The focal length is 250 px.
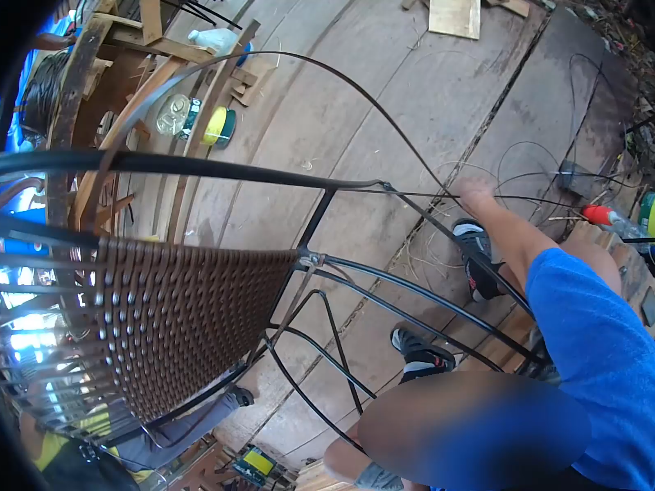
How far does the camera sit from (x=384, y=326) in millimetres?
781

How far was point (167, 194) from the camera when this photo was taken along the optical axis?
47.26 inches

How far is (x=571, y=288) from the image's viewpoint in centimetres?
15.1

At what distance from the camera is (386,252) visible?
751 mm

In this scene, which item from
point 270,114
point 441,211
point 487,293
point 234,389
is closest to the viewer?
point 487,293

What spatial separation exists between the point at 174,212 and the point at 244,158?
1.118 ft

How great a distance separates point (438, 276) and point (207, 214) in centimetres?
94.9

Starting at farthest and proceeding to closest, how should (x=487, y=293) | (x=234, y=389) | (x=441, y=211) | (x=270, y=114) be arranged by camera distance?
(x=234, y=389) → (x=270, y=114) → (x=441, y=211) → (x=487, y=293)

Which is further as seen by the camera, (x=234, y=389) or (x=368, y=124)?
(x=234, y=389)

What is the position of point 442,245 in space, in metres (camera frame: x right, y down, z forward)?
(0.333, -0.002, 0.679)

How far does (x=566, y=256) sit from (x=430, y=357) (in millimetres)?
555

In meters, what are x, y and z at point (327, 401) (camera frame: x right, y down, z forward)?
(-0.016, 0.707, 0.985)

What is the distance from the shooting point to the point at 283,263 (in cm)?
31.0

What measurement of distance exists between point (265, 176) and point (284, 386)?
1151 millimetres

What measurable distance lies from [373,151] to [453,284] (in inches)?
18.52

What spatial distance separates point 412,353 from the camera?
68.9cm

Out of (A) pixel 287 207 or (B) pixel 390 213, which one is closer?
(B) pixel 390 213

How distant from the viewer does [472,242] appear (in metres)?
0.60

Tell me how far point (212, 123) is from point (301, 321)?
0.81m

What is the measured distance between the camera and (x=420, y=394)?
0.61 metres

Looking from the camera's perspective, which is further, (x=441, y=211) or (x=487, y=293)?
(x=441, y=211)

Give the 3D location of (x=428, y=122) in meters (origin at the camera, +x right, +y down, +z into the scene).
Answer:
(0.283, -0.362, 0.622)

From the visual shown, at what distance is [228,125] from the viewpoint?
0.82m
